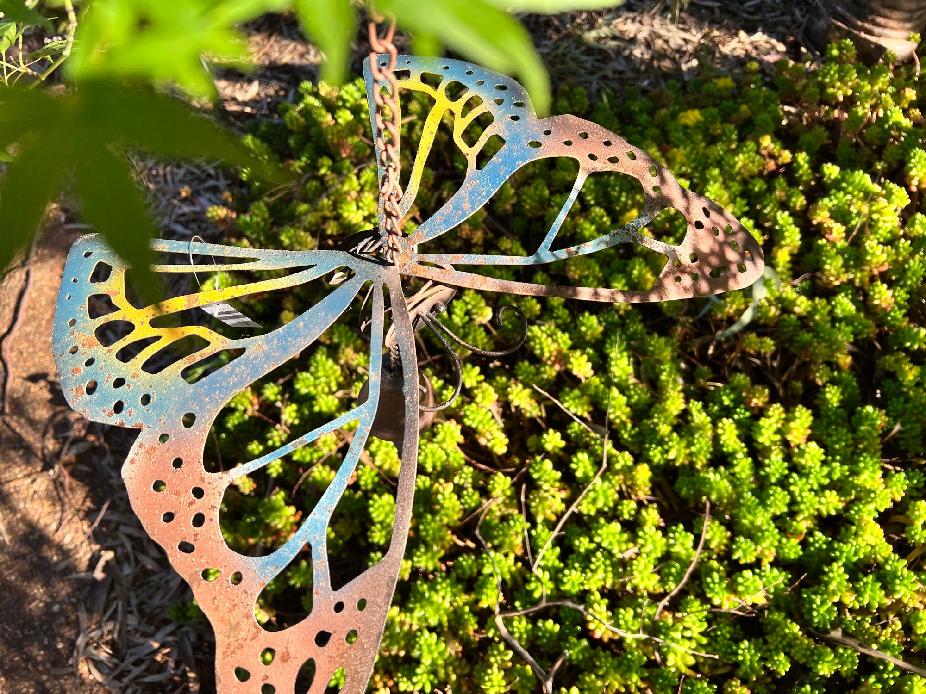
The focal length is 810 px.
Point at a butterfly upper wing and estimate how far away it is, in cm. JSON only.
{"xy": [591, 155], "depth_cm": 47.6}
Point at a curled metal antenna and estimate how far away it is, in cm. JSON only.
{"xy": [478, 349], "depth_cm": 46.0}
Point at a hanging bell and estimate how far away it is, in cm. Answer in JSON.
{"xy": [396, 401], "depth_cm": 49.3}
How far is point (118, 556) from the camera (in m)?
0.605
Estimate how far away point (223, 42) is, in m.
0.204
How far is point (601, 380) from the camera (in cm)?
56.6
